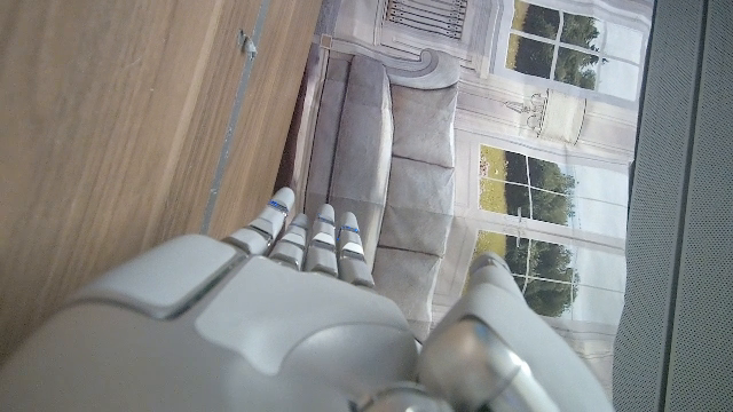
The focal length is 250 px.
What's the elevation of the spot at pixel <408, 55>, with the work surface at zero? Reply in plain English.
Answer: Measured up from the work surface, the spot at pixel <408, 55> is at 216 millimeters.
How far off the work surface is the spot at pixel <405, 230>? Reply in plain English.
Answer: Relative to the work surface, the height of the spot at pixel <405, 230> is 291 millimeters.
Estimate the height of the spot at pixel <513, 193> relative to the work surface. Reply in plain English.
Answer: Relative to the work surface, the height of the spot at pixel <513, 193> is 523 millimeters.
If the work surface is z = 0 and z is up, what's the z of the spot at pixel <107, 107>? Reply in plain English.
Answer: Relative to the work surface, the height of the spot at pixel <107, 107> is 0 millimeters.
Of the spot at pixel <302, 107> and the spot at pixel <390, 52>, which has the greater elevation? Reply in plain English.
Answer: The one that's higher is the spot at pixel <390, 52>.
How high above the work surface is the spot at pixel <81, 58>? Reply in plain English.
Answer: Relative to the work surface, the height of the spot at pixel <81, 58> is 0 millimeters.
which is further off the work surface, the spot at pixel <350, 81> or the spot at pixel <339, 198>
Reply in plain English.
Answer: Of the spot at pixel <350, 81> and the spot at pixel <339, 198>, the spot at pixel <339, 198> is higher.
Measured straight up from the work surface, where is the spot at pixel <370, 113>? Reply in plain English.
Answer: Measured up from the work surface, the spot at pixel <370, 113> is at 161 millimeters.
